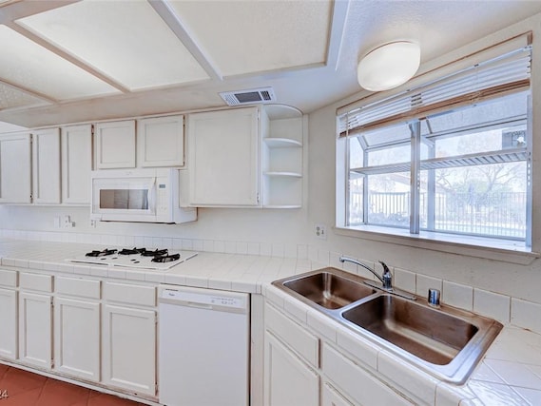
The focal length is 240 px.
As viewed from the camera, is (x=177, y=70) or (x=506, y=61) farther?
(x=177, y=70)

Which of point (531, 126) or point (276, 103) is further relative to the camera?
point (276, 103)

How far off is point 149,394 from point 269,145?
6.59ft

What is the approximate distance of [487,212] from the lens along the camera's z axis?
128 cm

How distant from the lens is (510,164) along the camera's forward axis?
1192mm

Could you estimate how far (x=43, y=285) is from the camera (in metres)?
1.75

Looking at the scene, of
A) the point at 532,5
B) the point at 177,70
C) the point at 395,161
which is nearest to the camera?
the point at 532,5

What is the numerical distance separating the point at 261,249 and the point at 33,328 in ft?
6.28

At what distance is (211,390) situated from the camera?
1.47 metres

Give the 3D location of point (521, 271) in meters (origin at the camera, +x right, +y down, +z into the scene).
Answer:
(1.03, 0.28, 1.04)

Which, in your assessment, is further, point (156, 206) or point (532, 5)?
point (156, 206)

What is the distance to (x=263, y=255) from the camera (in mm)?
2144

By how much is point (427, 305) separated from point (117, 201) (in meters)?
2.29

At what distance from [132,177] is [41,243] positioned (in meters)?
1.54

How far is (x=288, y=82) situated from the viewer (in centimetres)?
152

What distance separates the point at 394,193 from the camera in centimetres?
168

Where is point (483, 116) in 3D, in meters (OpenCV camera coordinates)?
(1.08, -0.44, 1.27)

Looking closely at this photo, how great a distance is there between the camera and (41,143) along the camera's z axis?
7.51ft

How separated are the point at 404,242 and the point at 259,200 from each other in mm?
992

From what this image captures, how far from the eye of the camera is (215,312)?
4.80ft

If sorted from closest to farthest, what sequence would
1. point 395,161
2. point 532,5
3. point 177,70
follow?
point 532,5
point 177,70
point 395,161

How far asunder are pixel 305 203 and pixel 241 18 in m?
1.40

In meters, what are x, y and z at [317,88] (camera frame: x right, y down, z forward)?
(0.31, -0.77, 1.63)
